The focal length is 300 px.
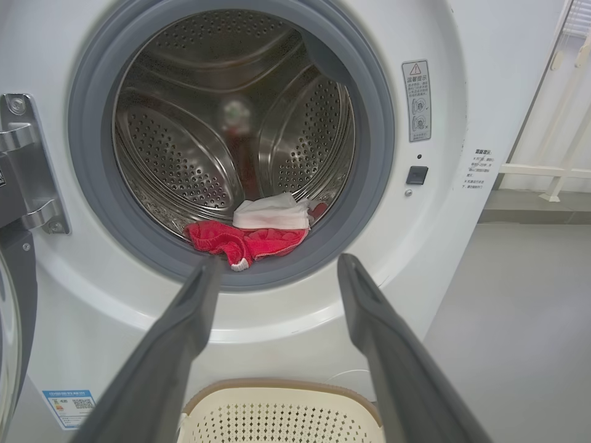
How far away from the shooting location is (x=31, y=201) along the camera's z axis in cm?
25.7

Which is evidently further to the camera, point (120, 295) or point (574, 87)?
point (574, 87)

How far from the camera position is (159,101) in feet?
1.773

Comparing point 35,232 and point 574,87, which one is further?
point 574,87

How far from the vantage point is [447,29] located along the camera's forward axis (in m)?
0.265

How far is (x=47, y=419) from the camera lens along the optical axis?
45.5cm

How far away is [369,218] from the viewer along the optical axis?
1.210 feet

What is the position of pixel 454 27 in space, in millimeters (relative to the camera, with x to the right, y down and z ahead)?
(141, -172, 261)

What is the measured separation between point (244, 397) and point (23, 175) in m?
0.400

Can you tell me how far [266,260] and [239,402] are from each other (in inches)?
8.82

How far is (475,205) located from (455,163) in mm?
67

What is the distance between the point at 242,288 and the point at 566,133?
173.2 centimetres

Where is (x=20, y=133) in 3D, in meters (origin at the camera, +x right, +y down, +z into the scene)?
(-0.234, -0.075, 0.231)

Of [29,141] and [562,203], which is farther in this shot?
[562,203]

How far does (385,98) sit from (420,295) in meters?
0.272

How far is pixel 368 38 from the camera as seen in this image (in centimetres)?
26.7

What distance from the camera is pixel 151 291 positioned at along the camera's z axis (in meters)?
0.361

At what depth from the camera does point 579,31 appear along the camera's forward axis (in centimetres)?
115.2

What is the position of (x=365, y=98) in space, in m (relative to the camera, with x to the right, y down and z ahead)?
(0.069, -0.121, 0.294)

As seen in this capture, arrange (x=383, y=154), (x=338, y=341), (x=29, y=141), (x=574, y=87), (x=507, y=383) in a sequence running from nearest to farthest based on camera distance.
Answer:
(x=29, y=141) < (x=383, y=154) < (x=338, y=341) < (x=507, y=383) < (x=574, y=87)

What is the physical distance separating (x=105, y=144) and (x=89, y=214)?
0.077m

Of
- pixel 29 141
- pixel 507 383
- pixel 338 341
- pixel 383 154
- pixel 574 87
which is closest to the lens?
pixel 29 141

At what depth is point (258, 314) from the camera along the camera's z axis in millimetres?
412
